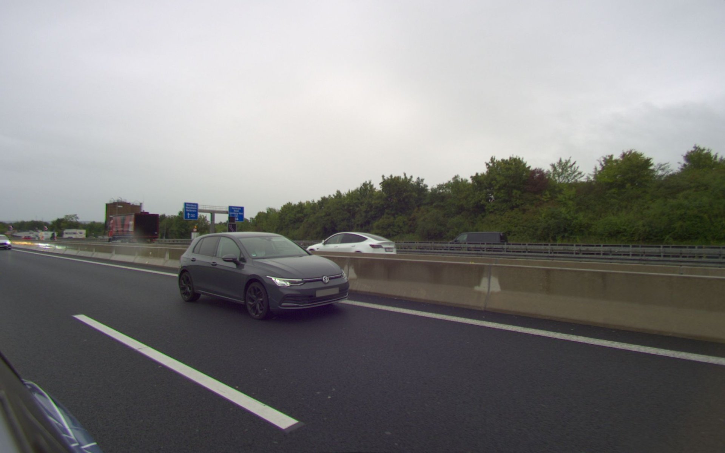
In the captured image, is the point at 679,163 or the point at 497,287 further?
the point at 679,163

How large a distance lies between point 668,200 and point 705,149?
35.0ft

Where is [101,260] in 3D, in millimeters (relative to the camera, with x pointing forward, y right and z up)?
(21509, -14616, -1952)

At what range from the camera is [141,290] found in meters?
9.81

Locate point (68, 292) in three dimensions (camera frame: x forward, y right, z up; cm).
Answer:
(970, -741, -169)

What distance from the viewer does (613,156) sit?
47502 millimetres

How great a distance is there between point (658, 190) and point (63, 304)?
49339mm

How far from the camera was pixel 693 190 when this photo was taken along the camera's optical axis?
36061mm

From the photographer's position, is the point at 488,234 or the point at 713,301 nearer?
the point at 713,301

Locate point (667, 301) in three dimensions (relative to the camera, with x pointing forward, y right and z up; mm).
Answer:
(5211, 4300, -1022)

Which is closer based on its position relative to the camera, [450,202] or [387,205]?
[450,202]

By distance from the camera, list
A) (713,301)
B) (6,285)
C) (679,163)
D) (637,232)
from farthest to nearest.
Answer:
(679,163)
(637,232)
(6,285)
(713,301)

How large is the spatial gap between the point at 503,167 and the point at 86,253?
47910 millimetres

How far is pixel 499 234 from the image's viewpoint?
48003 millimetres

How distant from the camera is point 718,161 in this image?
135 feet

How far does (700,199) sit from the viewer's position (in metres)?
34.3

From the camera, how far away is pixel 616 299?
5.61 metres

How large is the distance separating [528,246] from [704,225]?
24.3m

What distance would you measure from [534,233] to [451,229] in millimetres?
11510

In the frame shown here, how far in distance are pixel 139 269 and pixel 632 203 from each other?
1827 inches

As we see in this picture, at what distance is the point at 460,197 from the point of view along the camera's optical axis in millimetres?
56681

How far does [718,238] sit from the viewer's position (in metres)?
33.0

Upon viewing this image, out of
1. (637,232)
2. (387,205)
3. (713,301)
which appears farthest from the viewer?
(387,205)
